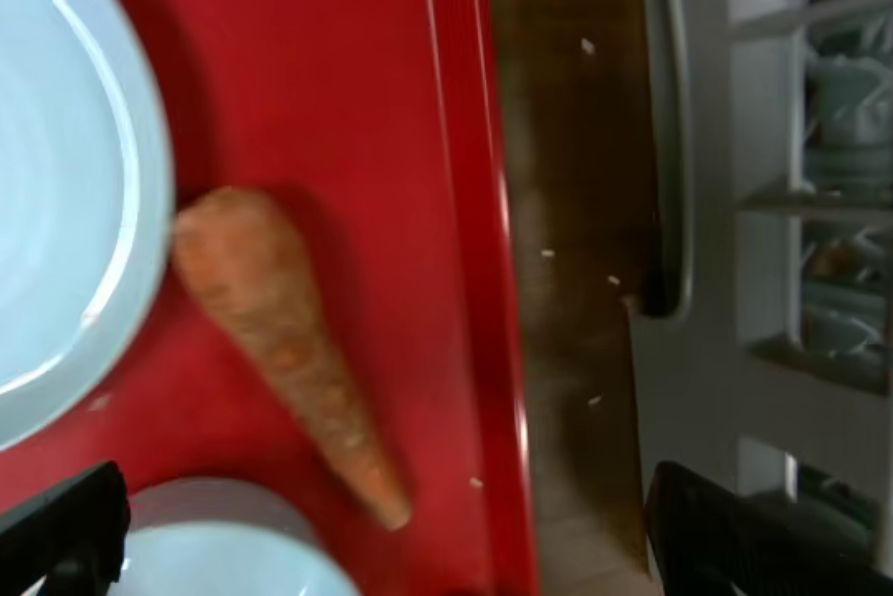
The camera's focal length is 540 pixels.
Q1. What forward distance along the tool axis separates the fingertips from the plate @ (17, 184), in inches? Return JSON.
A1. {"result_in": 3.5}

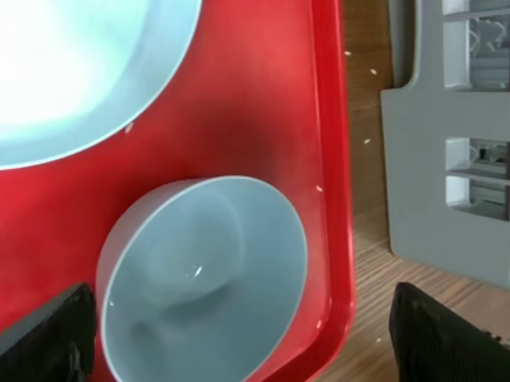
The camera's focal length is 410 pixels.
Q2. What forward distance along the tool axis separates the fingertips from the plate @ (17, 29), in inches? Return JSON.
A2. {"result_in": 4.3}

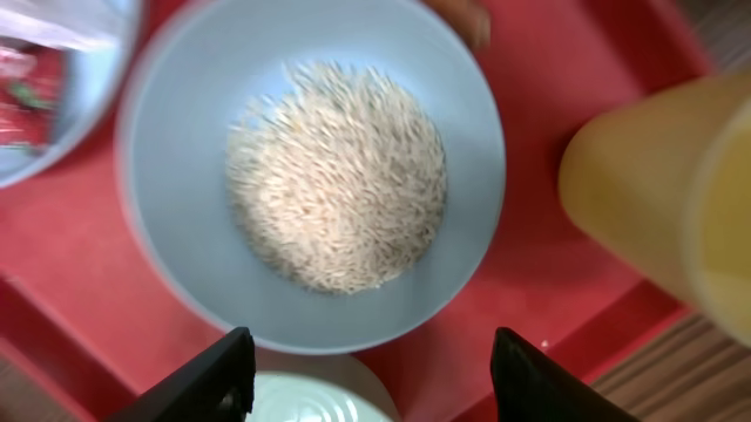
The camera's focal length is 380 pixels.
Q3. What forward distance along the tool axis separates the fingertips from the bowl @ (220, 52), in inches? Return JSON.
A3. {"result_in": 2.5}

